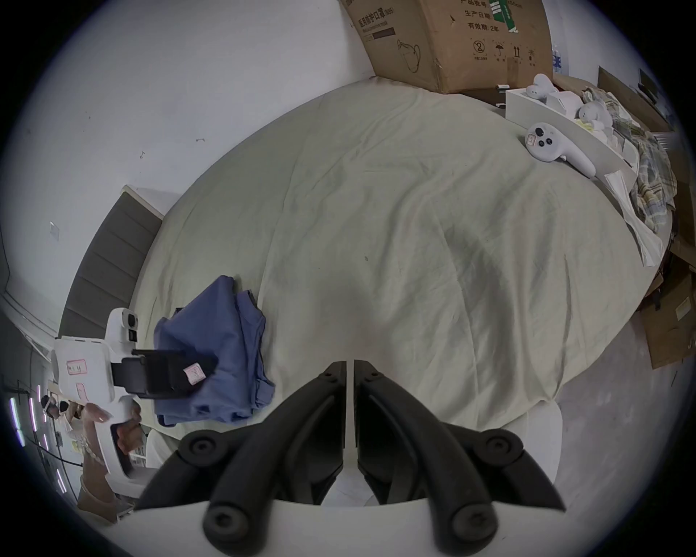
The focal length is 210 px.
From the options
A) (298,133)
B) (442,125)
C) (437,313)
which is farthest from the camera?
(298,133)

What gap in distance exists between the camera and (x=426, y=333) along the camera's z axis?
157mm

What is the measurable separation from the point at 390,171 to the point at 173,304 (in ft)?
1.628

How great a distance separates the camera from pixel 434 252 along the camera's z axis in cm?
18.6

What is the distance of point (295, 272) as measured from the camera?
0.784 ft

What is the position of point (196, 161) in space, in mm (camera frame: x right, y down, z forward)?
(-833, -646, 808)

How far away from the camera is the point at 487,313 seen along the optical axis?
5.58 inches

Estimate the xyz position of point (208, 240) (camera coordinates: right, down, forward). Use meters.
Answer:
(-0.310, -0.086, 0.385)

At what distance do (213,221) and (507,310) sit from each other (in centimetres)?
56.5

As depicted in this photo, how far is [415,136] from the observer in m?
0.285

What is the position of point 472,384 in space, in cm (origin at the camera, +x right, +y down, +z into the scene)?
(9.4, 8.0, 12.4)

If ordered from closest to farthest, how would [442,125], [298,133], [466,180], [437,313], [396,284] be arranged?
[437,313] < [396,284] < [466,180] < [442,125] < [298,133]

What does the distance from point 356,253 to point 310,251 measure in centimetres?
6.0

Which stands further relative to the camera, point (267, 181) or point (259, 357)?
point (267, 181)

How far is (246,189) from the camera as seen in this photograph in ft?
1.375

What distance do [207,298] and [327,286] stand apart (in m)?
0.159

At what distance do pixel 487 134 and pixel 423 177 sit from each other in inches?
6.78

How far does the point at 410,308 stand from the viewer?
0.564 ft

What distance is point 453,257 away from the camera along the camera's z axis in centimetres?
17.6

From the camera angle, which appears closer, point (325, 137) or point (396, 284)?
point (396, 284)

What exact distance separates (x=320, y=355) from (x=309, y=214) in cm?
19.0

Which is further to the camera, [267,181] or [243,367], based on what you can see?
[267,181]

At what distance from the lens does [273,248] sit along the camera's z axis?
27.5 centimetres
